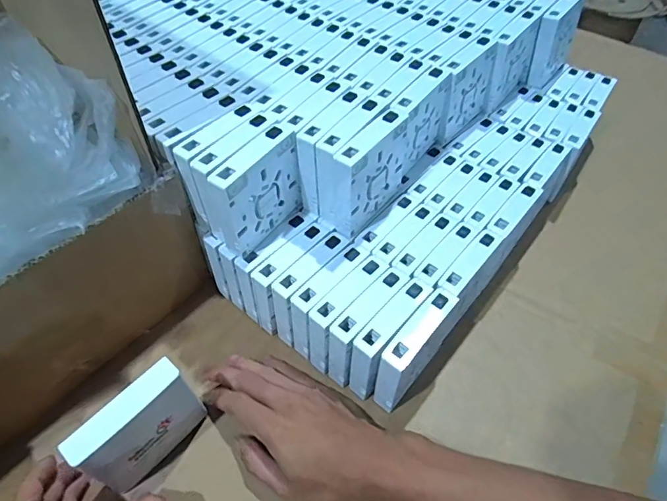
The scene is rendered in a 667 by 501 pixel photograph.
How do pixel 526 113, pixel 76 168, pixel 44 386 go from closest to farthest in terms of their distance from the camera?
pixel 76 168, pixel 44 386, pixel 526 113

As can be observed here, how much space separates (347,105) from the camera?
1.320 feet

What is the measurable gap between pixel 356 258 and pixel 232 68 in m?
0.223

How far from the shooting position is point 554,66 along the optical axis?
56.9 centimetres

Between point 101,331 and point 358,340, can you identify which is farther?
point 101,331

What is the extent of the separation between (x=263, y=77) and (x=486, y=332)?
33.4cm

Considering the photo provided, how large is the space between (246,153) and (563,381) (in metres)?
0.354

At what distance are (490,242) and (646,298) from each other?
193 millimetres

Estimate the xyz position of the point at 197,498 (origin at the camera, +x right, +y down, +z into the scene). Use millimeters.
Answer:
(-107, 195, 354)

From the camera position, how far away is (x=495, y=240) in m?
0.419

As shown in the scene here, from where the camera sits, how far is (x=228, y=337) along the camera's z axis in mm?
440

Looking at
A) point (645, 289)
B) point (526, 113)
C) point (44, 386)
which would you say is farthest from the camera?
point (526, 113)

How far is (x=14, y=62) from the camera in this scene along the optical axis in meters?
0.326

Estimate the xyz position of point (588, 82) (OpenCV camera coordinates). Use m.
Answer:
(0.329, -0.217, 0.581)

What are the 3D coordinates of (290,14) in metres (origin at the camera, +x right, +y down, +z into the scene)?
(-0.049, -0.270, 0.513)

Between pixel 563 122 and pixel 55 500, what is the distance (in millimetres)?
611

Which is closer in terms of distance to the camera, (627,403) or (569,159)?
(627,403)

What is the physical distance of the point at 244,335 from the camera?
44.4 cm

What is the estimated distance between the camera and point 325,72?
17.22 inches

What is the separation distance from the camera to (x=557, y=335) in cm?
45.0

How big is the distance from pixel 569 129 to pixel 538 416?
0.324 metres

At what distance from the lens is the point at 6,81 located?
31.6cm

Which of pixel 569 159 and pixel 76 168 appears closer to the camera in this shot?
pixel 76 168
